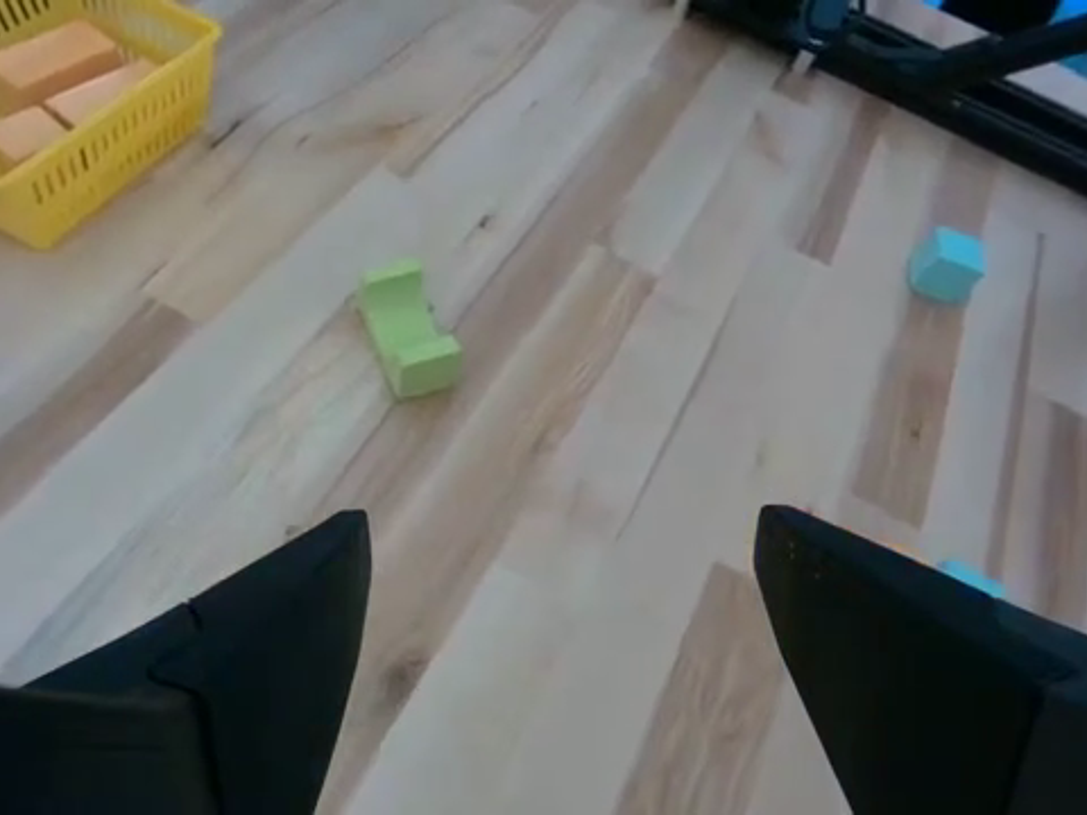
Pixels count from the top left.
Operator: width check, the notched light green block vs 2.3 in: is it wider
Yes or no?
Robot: no
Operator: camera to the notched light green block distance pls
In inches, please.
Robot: Approximately 14 in.
